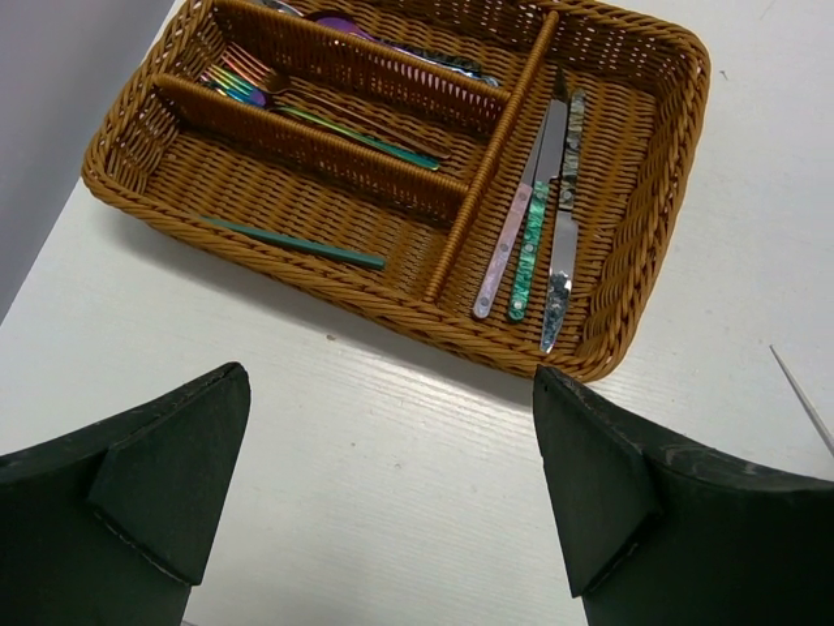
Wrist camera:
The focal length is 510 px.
Is the gripper going to be short of the tray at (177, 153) even after moving 100 mm in the direction it points?
=> Yep
distance gripper fingertips→the teal chopstick?
=> I estimate 244 mm.
To get my fingers lined up with the tray, which way and how far do I move sideways?
=> 186 mm to the left.
